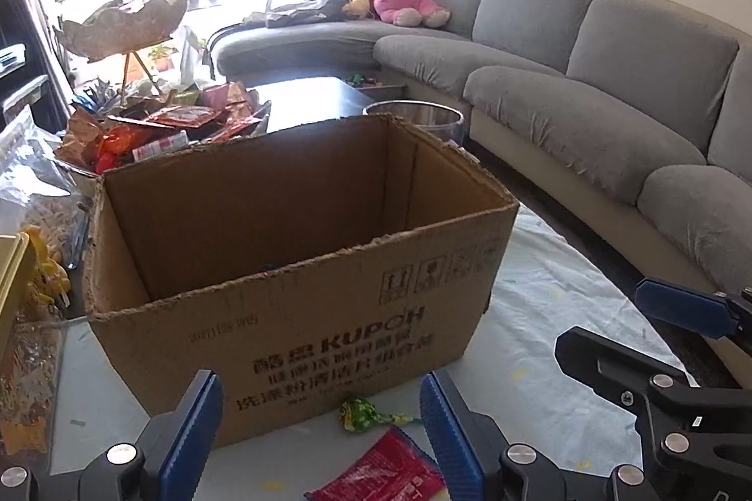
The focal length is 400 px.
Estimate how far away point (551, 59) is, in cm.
130.4
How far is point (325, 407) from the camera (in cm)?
26.6
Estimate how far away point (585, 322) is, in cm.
32.0
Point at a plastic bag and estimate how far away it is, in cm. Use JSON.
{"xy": [29, 191], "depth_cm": 37.1}
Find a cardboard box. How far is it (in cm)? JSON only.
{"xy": [320, 264], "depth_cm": 16.9}
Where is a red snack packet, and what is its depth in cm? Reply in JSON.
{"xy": [395, 476], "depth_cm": 22.1}
